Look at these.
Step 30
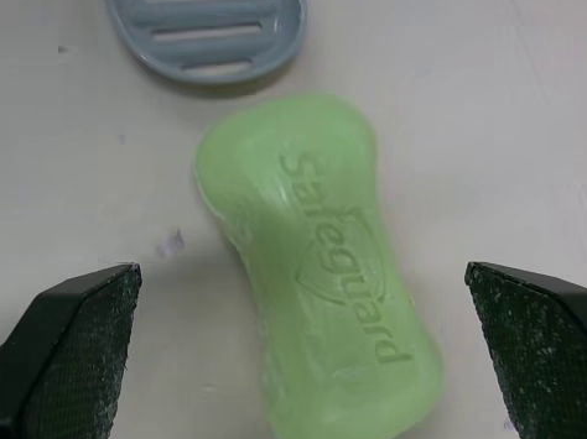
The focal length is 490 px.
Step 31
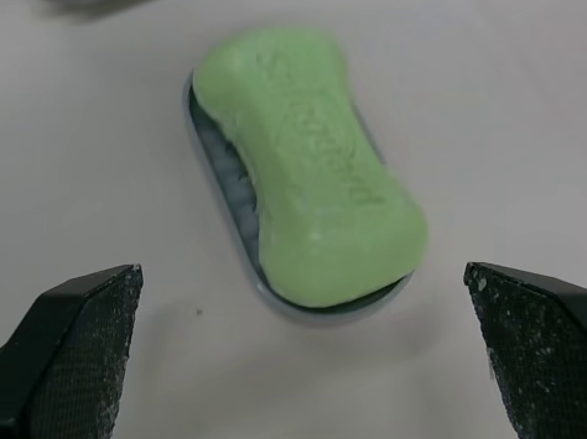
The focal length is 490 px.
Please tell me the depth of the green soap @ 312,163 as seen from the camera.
Approximately 13.6 cm

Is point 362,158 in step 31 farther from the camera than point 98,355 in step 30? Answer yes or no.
Yes

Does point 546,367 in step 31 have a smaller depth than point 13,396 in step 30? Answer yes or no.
No

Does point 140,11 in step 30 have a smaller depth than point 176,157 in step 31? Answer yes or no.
Yes

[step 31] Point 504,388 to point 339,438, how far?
Approximately 4.8 cm

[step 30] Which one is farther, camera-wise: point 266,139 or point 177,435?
Point 266,139

